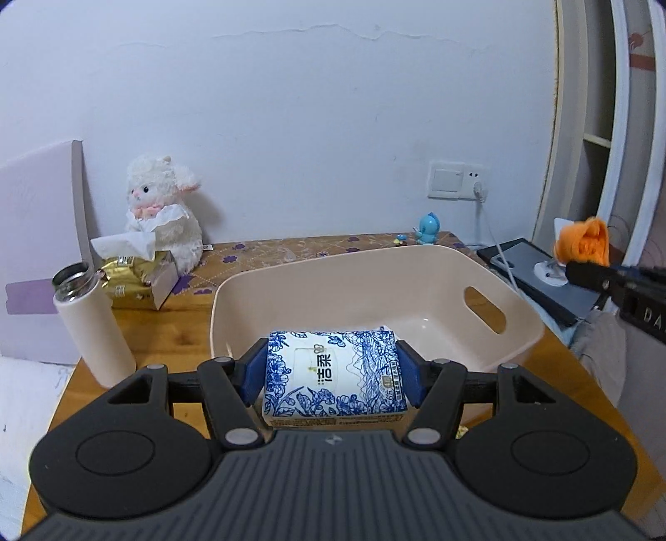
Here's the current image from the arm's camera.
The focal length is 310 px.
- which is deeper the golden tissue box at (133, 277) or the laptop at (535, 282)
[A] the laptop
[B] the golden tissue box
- A
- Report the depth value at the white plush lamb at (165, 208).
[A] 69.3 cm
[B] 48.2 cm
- B
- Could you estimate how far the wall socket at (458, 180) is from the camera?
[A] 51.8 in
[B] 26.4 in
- B
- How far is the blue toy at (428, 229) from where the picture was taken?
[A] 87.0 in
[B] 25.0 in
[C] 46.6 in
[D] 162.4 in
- B
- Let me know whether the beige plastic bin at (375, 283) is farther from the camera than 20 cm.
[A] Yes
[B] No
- A
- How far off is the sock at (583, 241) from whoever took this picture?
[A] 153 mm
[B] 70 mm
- A
